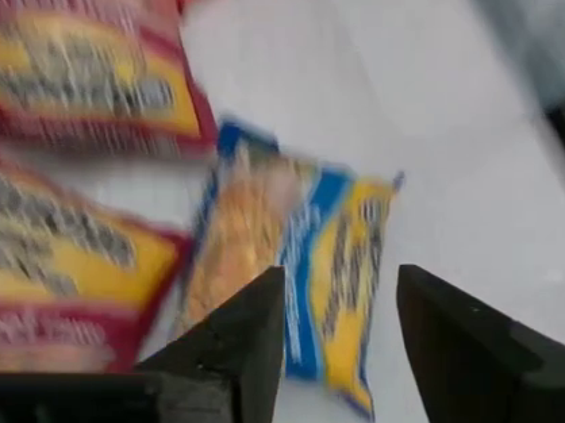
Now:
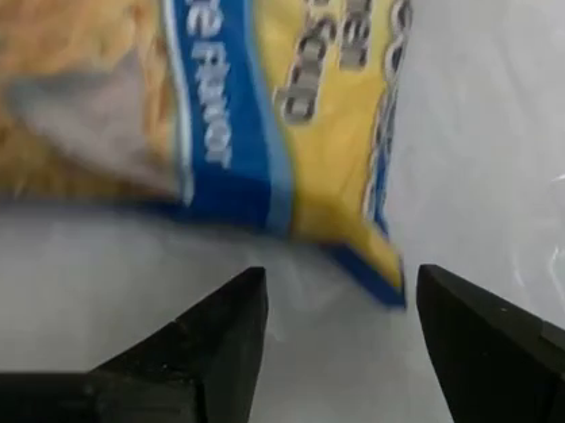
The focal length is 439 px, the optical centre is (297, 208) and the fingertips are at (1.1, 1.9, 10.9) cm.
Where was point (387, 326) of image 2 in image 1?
out of view
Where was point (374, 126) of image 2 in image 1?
[360, 336]
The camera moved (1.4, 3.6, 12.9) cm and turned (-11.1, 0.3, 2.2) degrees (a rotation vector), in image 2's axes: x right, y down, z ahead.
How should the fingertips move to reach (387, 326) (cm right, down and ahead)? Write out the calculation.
Same point in image 1: out of view, so can't triangulate
Depth ≈ 11.4 cm
Right of the camera = (x − centre x) × depth ÷ focal length = (387 − 297) × 11.4 ÷ 439 = 2.3 cm
Down from the camera = (y − centre y) × depth ÷ focal length = (326 − 208) × 11.4 ÷ 439 = 3.1 cm
From the fingertips = (right, down, depth) − fingertips = (2.3, 3.1, 11.4) − (1.1, 1.9, 10.9) = (1.2, 1.2, 0.5) cm
Between the fingers? maybe
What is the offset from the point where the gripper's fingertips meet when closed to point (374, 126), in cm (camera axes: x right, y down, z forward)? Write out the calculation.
Same point in image 1: (360, 336)
Lens distortion: small
Corrected for the turn = (360, 336) rotated by (11.1, -0.3, -2.2) degrees = (359, 245)
Parallax in y = 245 − 126 = 119 px
Pixels from centre = 245 − 208 = 37 px
Depth = (focal length × move down − pixels from centre × move ahead) ÷ parallax = (439 × 3.6 − 37 × 12.9) ÷ 119 = (1580.4 − 477.3) ÷ 119 = 1103.1 ÷ 119 = 9.3 cm
Right of the camera = (x − centre x) × depth ÷ focal length = (374 − 297) × 9.3 ÷ 439 = 1.6 cm
Down from the camera = (y − centre y) × depth ÷ focal length = (126 − 208) × 9.3 ÷ 439 = -1.7 cm
From the fingertips = (right, down, depth) − fingertips = (1.6, -1.7, 9.3) − (1.1, 1.9, 10.9) = (0.5, -3.6, -1.6) cm
Between the fingers? no
